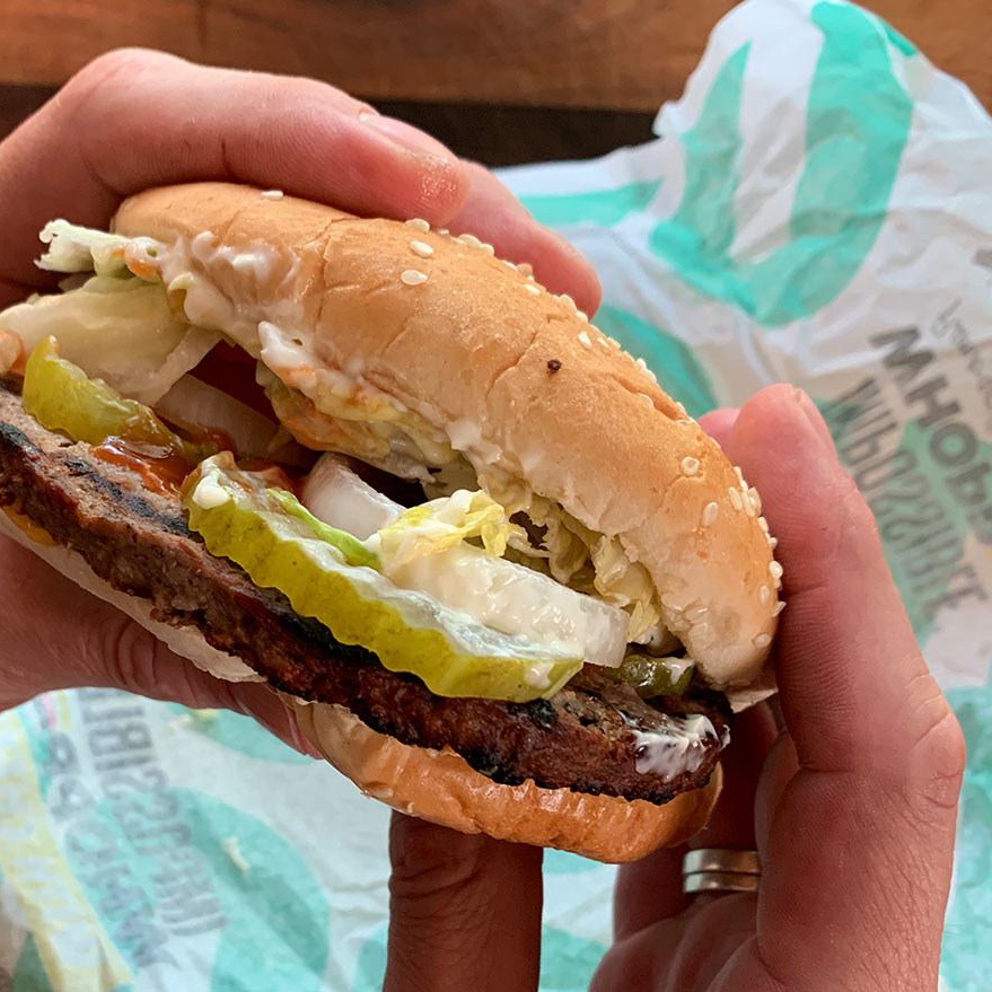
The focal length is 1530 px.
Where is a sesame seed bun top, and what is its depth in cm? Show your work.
Pixel: (493, 389)
Endpoints: (164, 189), (775, 585)
Size in the image = √((775 - 164)² + (585 - 189)²) = 728 px
Physical size ≈ 9.8 cm
Depth = focal length · physical size / size in the image = 1530 · 9.8 / 728 = 20.6 cm
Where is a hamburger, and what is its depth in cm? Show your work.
Pixel: (392, 508)
Endpoints: (33, 298), (723, 712)
Size in the image = √((723 - 33)² + (712 - 298)²) = 805 px
Physical size ≈ 11.0 cm
Depth = focal length · physical size / size in the image = 1530 · 11.0 / 805 = 20.9 cm
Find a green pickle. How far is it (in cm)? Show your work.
Pixel: (361, 594)
Endpoints: (182, 491), (547, 696)
Size in the image = √((547 - 182)² + (696 - 491)²) = 419 px
Physical size ≈ 5.4 cm
Depth = focal length · physical size / size in the image = 1530 · 5.4 / 419 = 19.7 cm
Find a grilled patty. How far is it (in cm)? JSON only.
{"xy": [306, 647], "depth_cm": 20.2}
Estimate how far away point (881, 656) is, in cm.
23.6
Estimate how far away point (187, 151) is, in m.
0.254
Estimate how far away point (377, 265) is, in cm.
20.7
